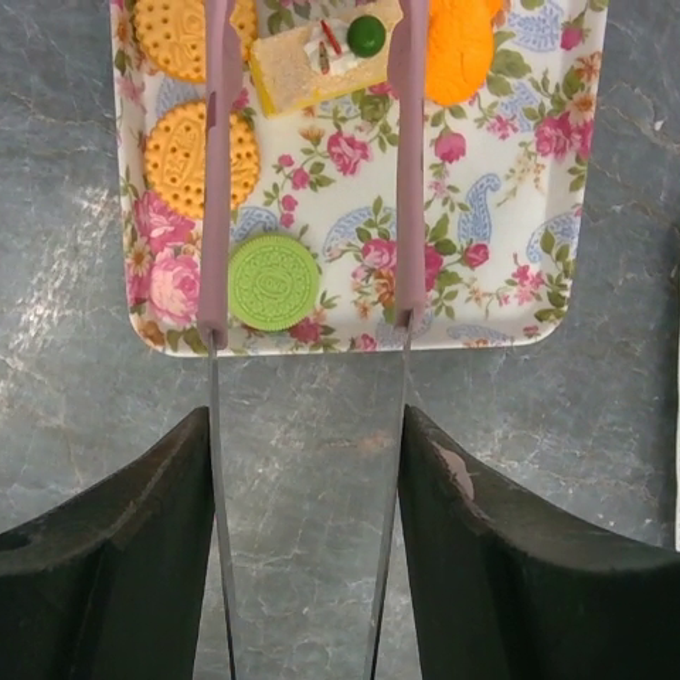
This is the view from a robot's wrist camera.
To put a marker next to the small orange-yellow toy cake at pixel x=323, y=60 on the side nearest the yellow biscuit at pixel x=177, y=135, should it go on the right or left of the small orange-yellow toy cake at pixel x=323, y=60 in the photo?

left

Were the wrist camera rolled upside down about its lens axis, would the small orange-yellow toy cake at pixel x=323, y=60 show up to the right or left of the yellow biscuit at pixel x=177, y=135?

left

